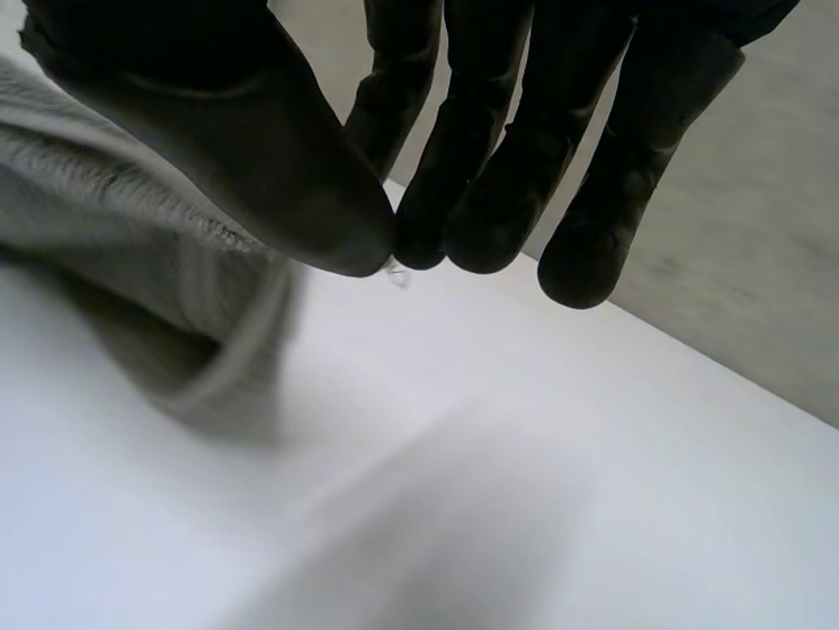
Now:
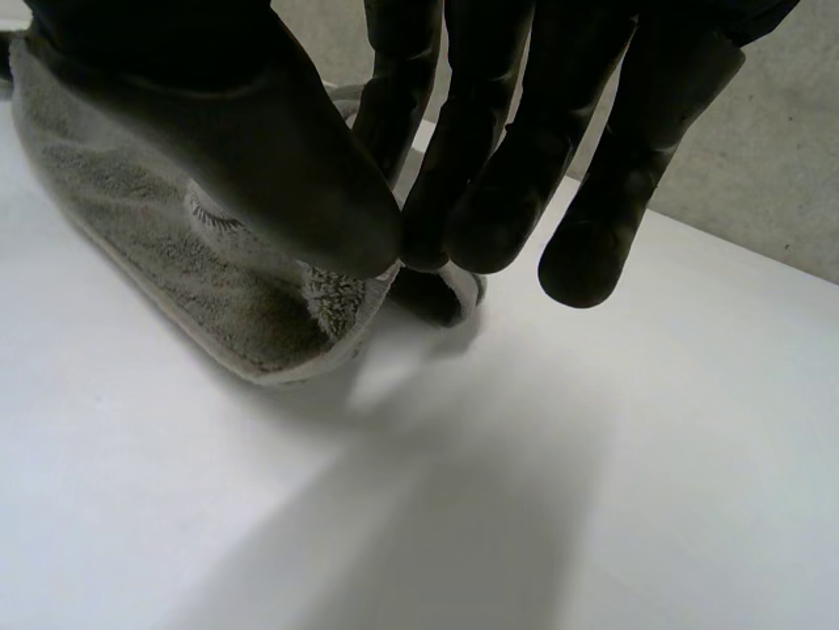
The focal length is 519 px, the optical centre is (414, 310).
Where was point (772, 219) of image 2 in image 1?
[788, 361]
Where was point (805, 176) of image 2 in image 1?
[823, 325]
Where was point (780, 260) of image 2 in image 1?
[794, 403]
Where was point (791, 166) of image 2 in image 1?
[809, 312]
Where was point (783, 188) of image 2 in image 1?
[800, 333]
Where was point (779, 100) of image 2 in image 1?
[800, 249]
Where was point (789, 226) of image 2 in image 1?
[805, 371]
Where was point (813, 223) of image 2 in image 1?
[829, 372]
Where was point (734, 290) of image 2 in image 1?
[743, 438]
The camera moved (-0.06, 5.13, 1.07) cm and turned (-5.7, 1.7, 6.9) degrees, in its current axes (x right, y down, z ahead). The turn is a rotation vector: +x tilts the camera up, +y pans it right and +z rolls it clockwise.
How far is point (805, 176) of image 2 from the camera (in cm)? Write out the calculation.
Match in image 1: (823, 325)
Lens distortion: small
Corrected for the turn = (823, 325) rotated by (5.7, -1.7, -6.9) degrees = (797, 226)
Disparity in y = 226 - 176 = 50 px
Pixels from centre = 226 - 310 = -84 px
Depth = (focal length · move down - pixels from centre · move ahead) / disparity = (519 · 5.13 - (-84) · 1.07) / 50 = (2662.47 - (-89.88)) / 50 = 2752.35 / 50 = 55.0 cm
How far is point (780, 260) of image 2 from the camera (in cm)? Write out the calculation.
Match in image 1: (794, 403)
Lens distortion: small
Corrected for the turn = (794, 403) rotated by (5.7, -1.7, -6.9) degrees = (773, 305)
Disparity in y = 305 - 260 = 45 px
Pixels from centre = 305 - 310 = -5 px
Depth = (focal length · move down - pixels from centre · move ahead) / disparity = (519 · 5.13 - (-5) · 1.07) / 45 = (2662.47 - (-5.35)) / 45 = 2667.82 / 45 = 59.3 cm
